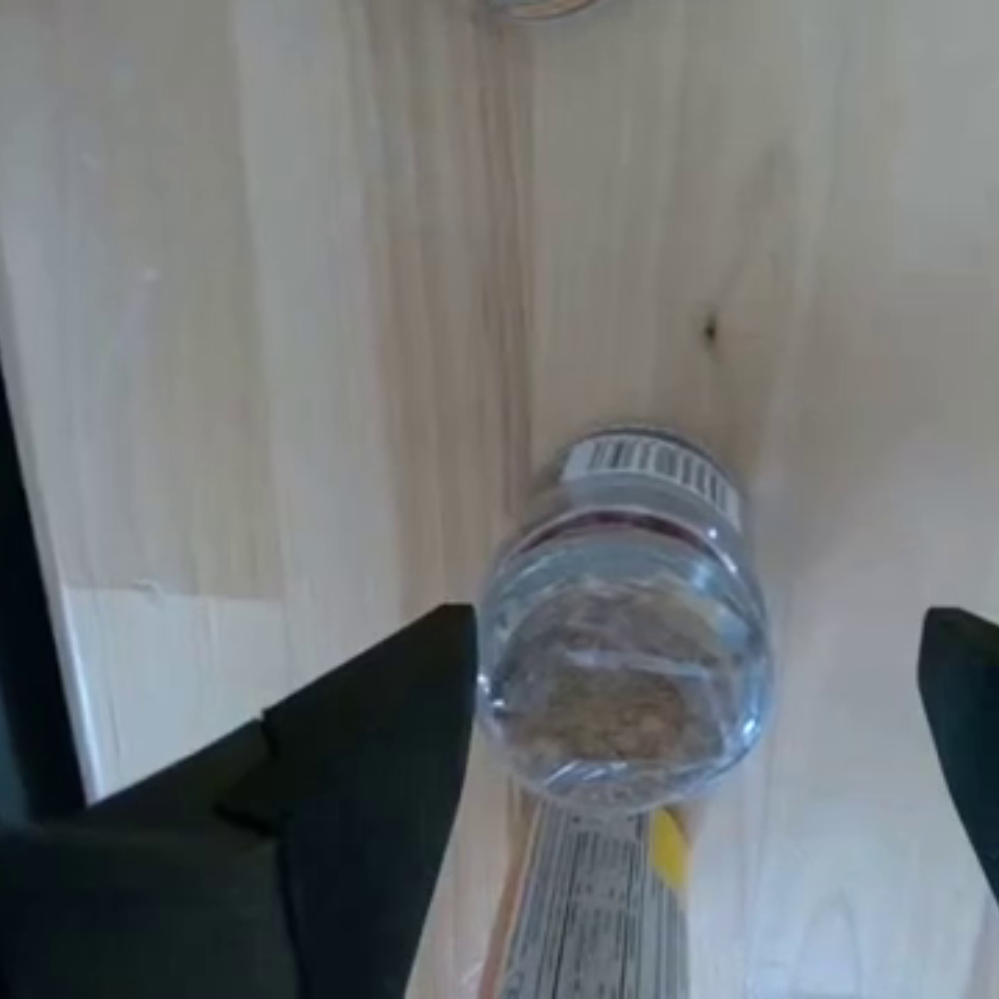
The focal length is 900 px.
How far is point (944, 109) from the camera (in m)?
0.135
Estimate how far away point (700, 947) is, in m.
0.192
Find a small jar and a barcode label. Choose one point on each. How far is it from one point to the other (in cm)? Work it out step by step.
Small jar: pixel (622, 620), depth ≈ 11.3 cm
Barcode label: pixel (600, 928), depth ≈ 14.2 cm
Difference across the image ≈ 5.3 cm
Depth difference = 14.2 - 11.3 = 2.9 cm
Distance = √(difference across the image² + depth difference²) = √(5.3² + 2.9²) = 6.0 cm
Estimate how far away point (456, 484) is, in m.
0.160
